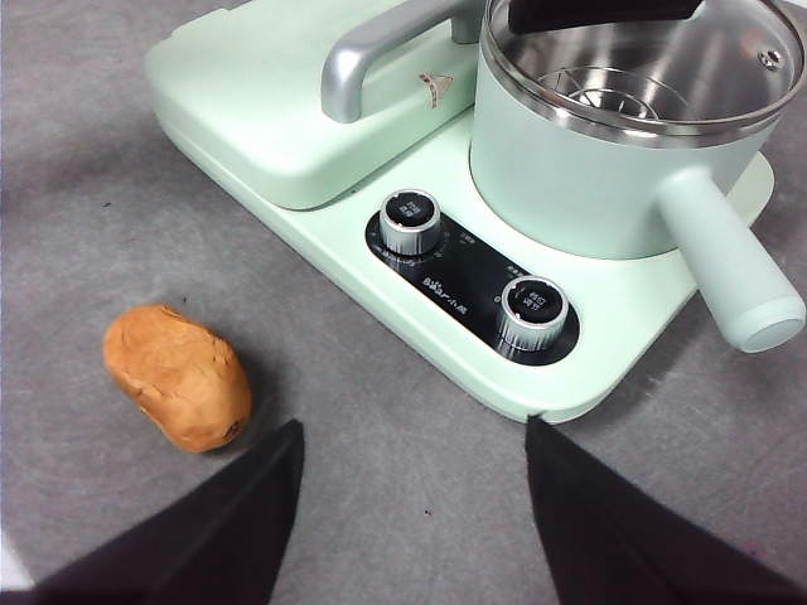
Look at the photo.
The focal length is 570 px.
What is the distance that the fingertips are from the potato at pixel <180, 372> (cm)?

The potato at pixel <180, 372> is 19.7 cm away.

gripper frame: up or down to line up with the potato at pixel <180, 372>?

Move down.

